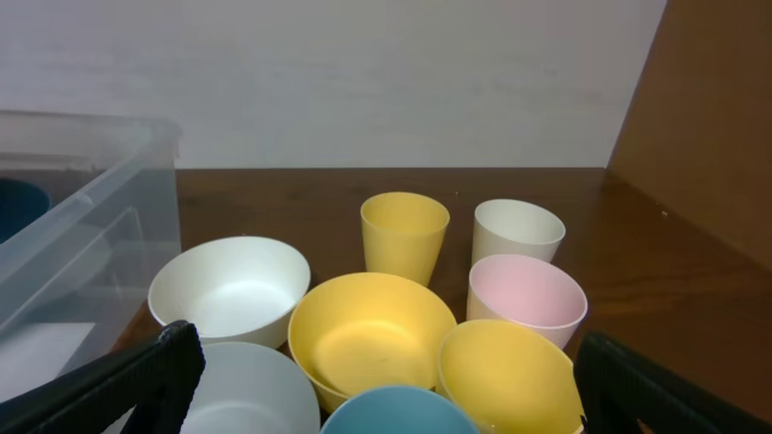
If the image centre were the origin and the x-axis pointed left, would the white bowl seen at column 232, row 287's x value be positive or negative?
Positive.
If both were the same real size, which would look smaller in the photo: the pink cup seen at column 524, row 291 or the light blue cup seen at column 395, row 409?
The pink cup.
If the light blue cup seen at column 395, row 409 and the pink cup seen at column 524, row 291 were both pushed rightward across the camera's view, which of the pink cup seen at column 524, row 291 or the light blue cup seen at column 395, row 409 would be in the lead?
The pink cup.
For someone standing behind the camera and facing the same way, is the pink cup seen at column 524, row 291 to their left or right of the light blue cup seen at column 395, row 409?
Right.
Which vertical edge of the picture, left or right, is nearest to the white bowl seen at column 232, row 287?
Left.
